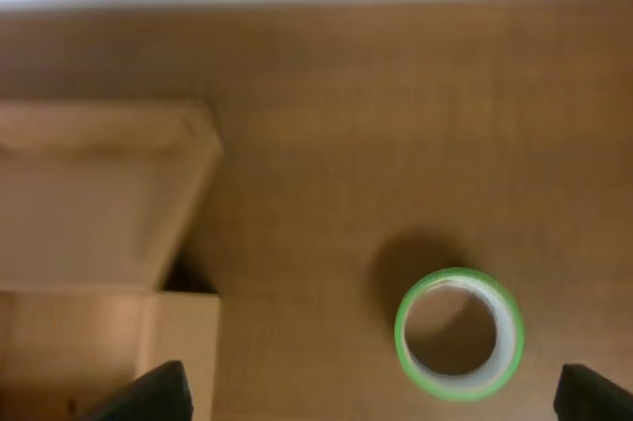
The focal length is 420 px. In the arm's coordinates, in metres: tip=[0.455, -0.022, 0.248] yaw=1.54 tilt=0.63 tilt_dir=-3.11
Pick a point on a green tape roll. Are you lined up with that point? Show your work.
Green tape roll: at (470, 386)
Spot straight below the gripper: (391, 334)
Error right in the image ≈ 0.058 m
Error up in the image ≈ -0.035 m
Image right, in the arm's axes = (cos(yaw), sin(yaw)) = (cos(1.54), sin(1.54)) = (0.031, 1.000)
Image up, in the arm's axes = (-sin(yaw), cos(yaw)) = (-1.000, 0.031)
Move = error right × image right + error up × image up = 0.058 × (0.031, 1.000) + (-0.035) × (-1.000, 0.031) = (0.037, 0.057) m
Target = tip + move = (0.455, -0.022) + (0.037, 0.057) = (0.492, 0.035) m
Distance to move = √(0.037² + 0.057²) = 0.068 m
Lined up (within 0.02 m)? 0.068 ≥ 0.02, so no
